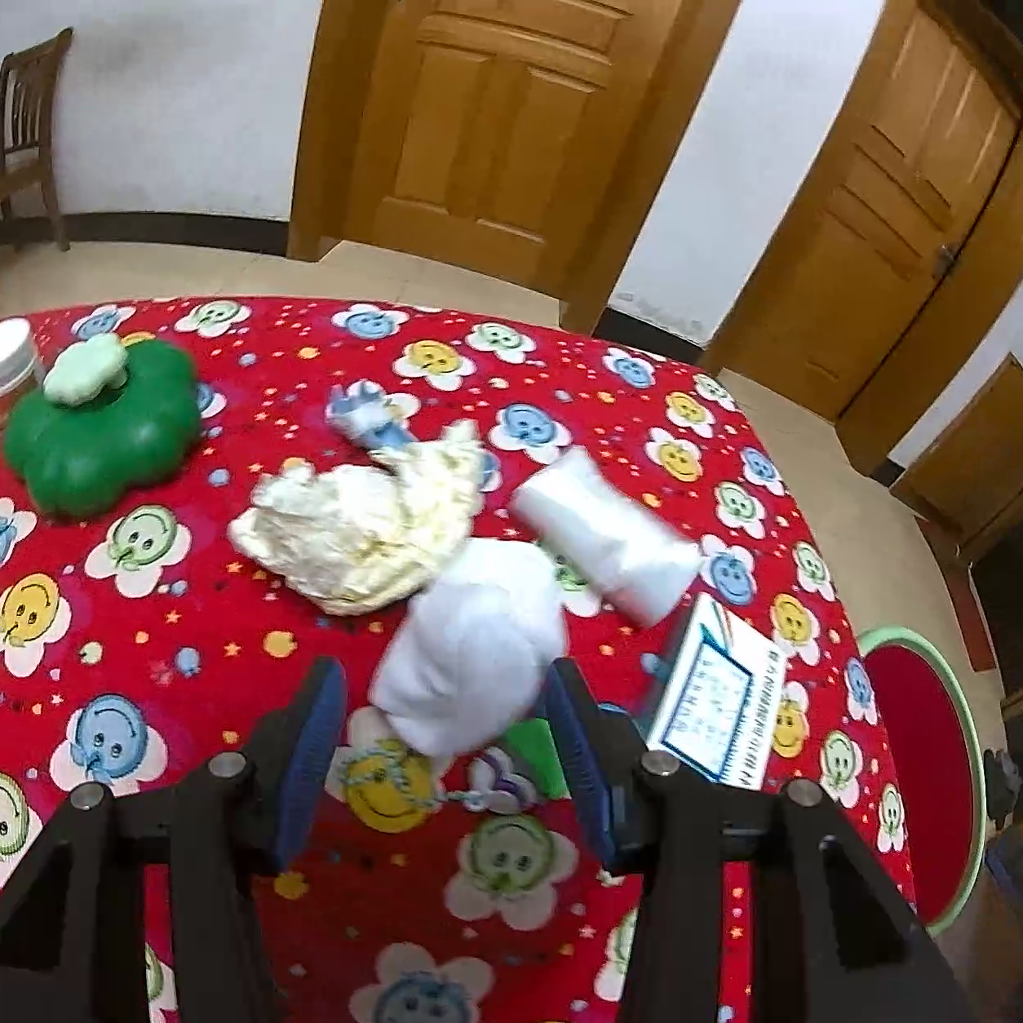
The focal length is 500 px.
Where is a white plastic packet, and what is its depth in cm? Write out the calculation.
Position in the image: (600, 531)
Opposite edges: (577, 572), (635, 502)
Size in pixels = sqrt((635 - 577)**2 + (572 - 502)**2) = 91 px
Real size ~ 3.4 cm
Depth = focal length * real size / size in pixels = 500 * 3.4 / 91 = 18.7 cm
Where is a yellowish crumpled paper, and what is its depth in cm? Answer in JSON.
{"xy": [360, 531], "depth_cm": 13.3}
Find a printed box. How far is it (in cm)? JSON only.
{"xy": [718, 702], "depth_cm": 14.5}
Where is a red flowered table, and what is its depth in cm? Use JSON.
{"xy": [50, 735], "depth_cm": 10.9}
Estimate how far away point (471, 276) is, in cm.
147.8
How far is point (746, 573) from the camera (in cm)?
21.0
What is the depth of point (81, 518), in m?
0.151
